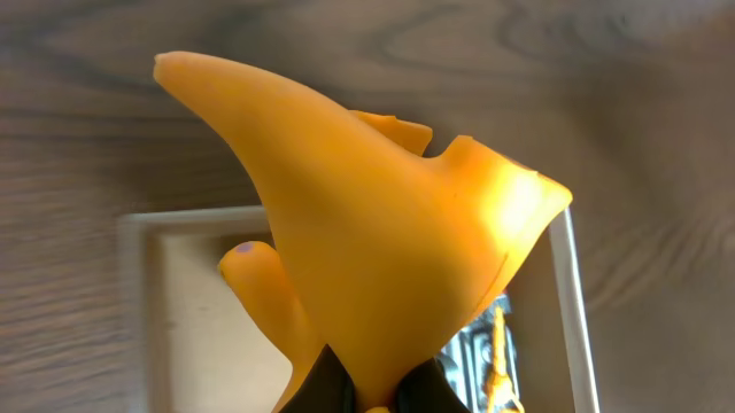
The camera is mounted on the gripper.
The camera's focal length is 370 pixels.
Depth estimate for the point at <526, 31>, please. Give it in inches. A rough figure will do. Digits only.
14
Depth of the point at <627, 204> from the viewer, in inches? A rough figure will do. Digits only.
15
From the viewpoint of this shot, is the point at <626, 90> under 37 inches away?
yes
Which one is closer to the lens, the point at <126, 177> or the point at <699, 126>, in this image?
point at <126, 177>
